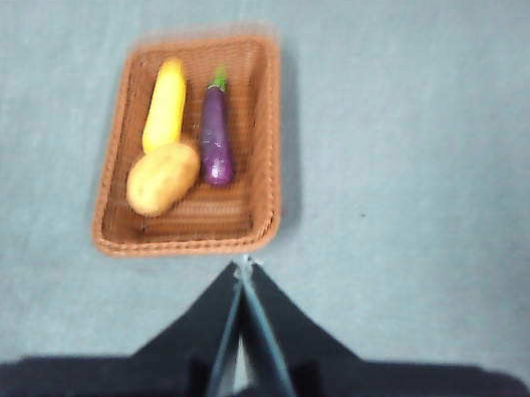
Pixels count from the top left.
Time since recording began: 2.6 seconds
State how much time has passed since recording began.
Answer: 2.6 seconds
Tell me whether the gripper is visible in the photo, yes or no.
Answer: Yes, it is.
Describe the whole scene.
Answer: A brown woven-looking basket rests on a plain blue-grey surface, with three food items inside it: one yellow, one purple and one tan. The right side of the surface is empty. Dark gripper fingers reach in from the bottom edge.
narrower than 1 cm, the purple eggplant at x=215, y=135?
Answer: no
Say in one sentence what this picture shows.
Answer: A brown basket holding a purple eggplant, a yellow vegetable and a tan potato-like item sits on a blue-grey surface, with a dark gripper at the bottom edge.
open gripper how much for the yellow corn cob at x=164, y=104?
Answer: 4.0 cm
